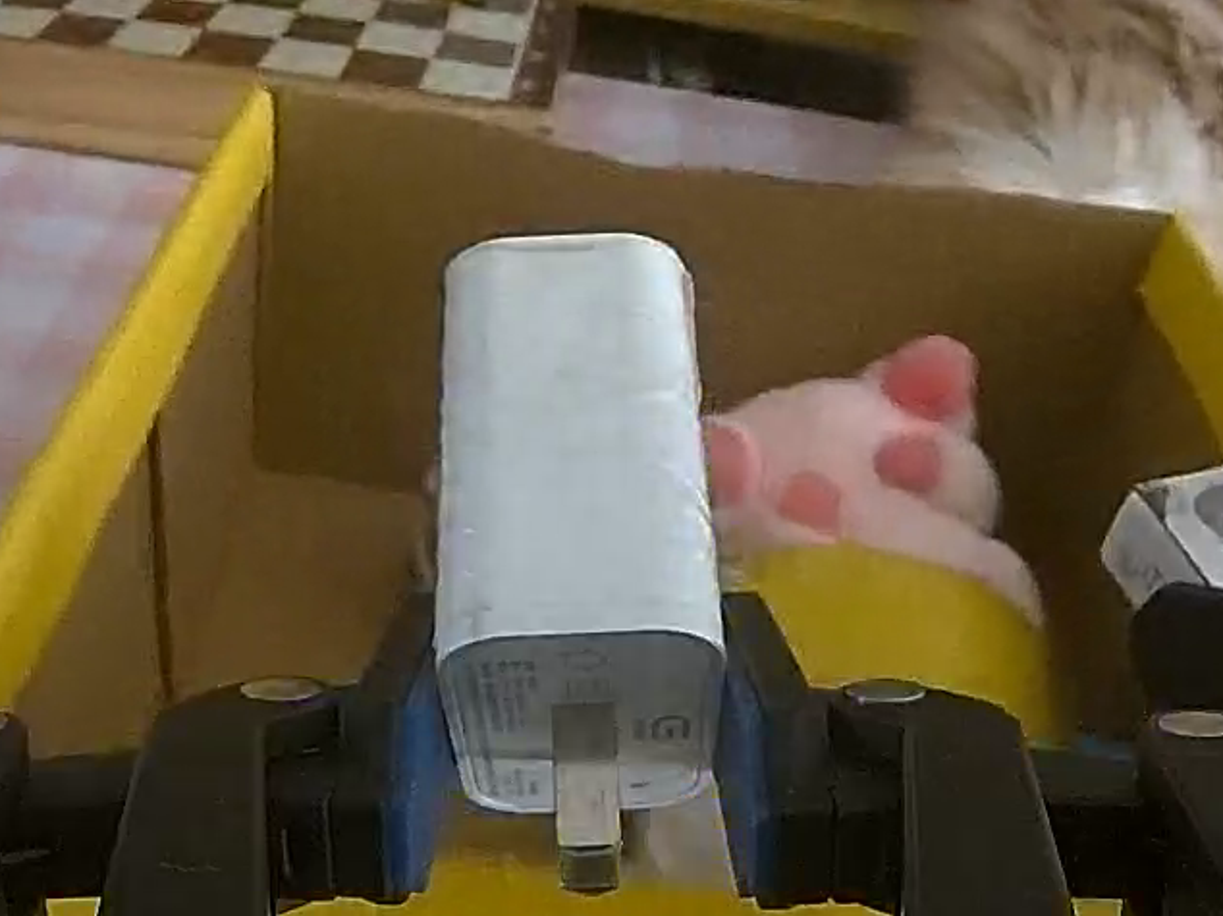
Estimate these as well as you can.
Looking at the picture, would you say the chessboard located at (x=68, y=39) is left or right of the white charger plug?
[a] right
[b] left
[b] left
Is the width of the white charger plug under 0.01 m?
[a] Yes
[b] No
[b] No
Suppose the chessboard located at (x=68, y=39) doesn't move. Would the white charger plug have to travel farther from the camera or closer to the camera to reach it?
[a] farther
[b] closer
[a] farther
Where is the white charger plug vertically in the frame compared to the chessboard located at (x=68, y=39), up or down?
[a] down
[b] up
[a] down
